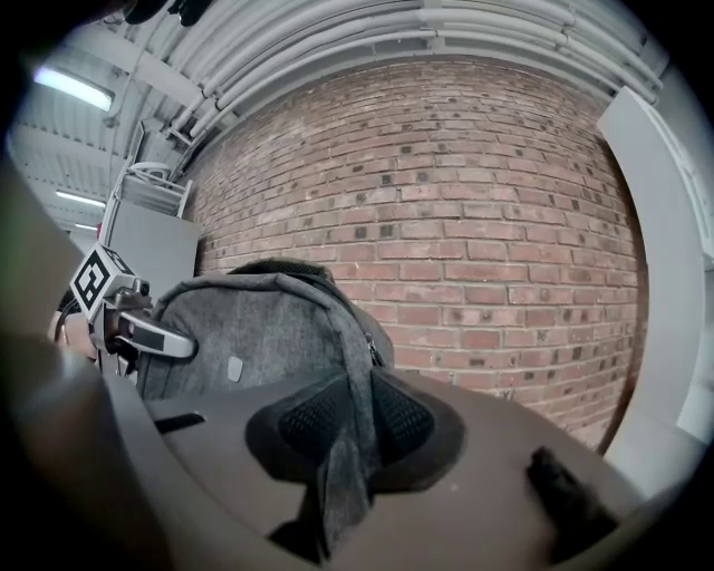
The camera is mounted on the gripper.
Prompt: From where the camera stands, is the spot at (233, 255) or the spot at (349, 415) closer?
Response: The spot at (349, 415)

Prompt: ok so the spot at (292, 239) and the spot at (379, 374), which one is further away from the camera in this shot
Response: The spot at (292, 239)

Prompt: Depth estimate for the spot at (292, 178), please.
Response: ~613mm

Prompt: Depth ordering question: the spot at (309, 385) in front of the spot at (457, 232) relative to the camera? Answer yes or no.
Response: Yes

